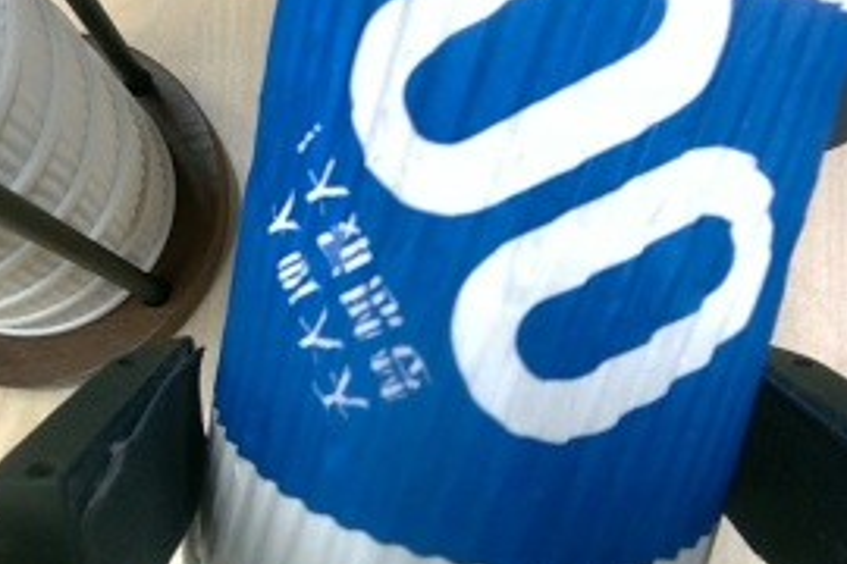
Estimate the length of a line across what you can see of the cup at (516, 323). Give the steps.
True size: about 4.9 cm
Edge pixels: (238, 278), (761, 363)
Apparent size = sqrt((761 - 238)^2 + (363 - 278)^2) = 530 px
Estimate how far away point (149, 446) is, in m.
0.076
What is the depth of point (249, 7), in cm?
21.9
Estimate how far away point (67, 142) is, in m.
0.138
